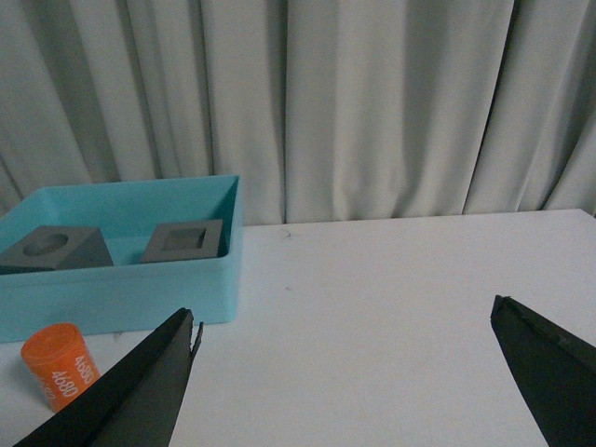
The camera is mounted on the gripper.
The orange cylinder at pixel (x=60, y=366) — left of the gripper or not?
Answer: Yes
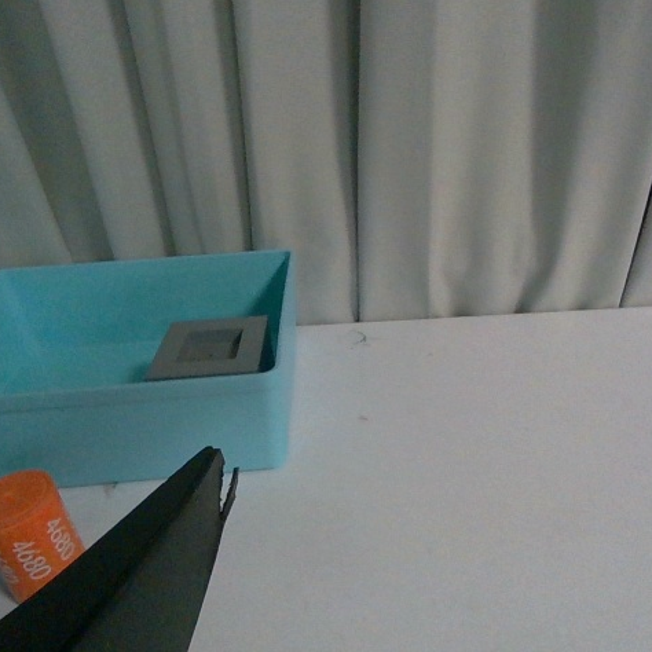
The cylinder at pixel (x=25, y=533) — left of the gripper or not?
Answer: Yes
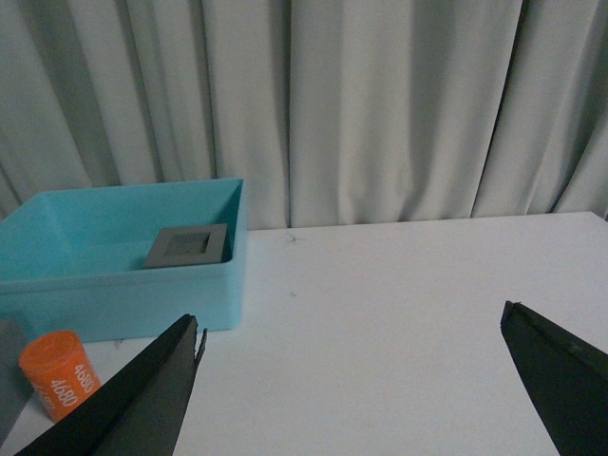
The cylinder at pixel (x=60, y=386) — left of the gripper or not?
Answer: Yes
